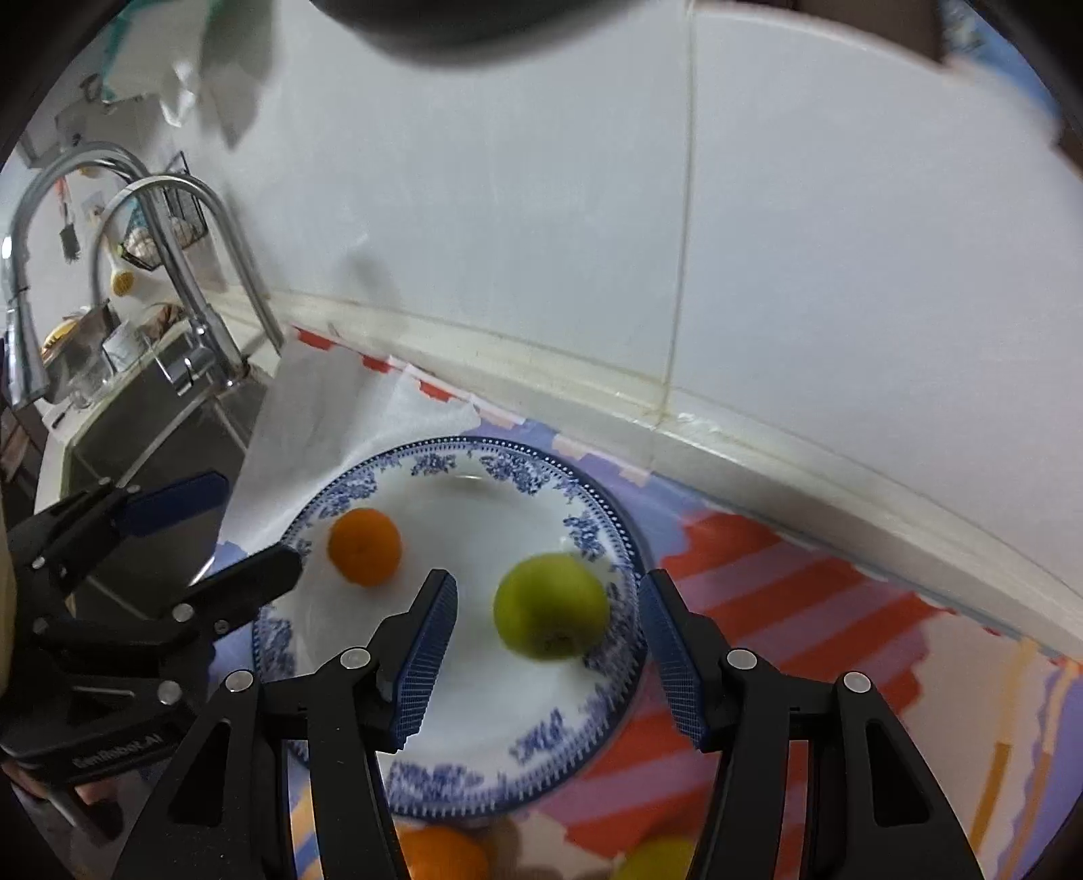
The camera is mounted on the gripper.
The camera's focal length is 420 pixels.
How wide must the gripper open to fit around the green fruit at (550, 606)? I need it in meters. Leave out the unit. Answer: 0.049
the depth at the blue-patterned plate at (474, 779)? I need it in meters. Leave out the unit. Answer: 0.140
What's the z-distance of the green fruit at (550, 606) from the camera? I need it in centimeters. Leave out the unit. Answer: 15.7
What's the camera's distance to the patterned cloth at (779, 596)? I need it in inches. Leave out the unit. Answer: 7.4
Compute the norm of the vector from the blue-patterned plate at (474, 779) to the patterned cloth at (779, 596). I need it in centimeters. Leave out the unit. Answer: 17.4
